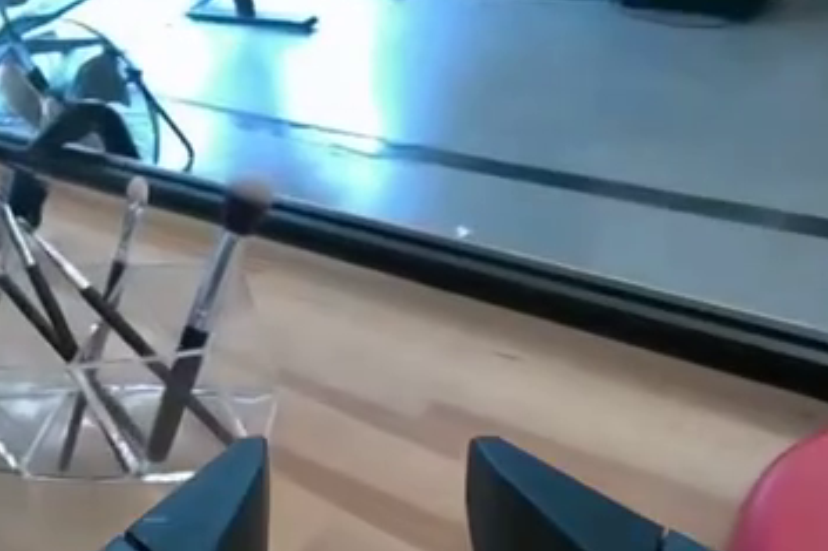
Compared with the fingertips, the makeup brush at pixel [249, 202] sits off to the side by 3.5 cm left.
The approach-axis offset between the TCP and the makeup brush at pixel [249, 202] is 21.5 cm.
